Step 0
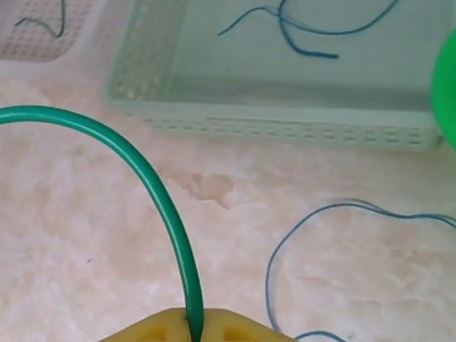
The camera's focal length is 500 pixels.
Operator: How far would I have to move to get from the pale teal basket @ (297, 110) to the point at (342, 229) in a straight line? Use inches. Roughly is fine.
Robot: Roughly 4 in
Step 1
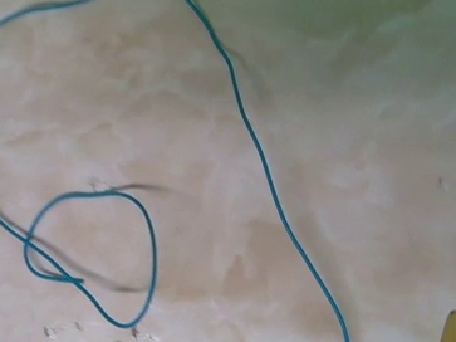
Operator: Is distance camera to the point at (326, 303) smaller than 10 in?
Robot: Yes
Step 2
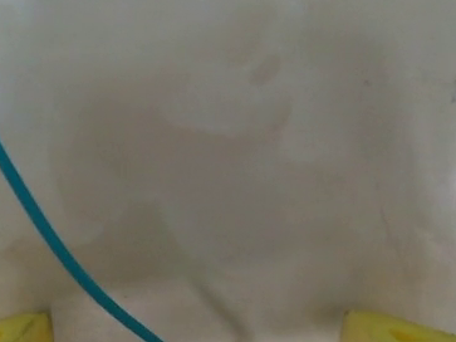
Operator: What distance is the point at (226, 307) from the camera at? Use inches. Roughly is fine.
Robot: Roughly 4 in
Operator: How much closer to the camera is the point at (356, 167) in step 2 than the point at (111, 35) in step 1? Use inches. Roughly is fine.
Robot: 6 in
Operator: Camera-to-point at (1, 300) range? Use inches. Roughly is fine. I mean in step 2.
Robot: Roughly 3 in
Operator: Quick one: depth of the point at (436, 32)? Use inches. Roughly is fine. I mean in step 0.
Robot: Roughly 16 in
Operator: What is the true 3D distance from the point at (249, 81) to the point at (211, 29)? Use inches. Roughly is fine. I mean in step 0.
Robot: Roughly 3 in
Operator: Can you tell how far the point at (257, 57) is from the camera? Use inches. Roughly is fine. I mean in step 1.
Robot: Roughly 9 in
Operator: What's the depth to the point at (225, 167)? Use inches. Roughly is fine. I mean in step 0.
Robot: Roughly 17 in
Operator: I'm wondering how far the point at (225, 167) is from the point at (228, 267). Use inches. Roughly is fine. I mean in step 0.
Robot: Roughly 3 in
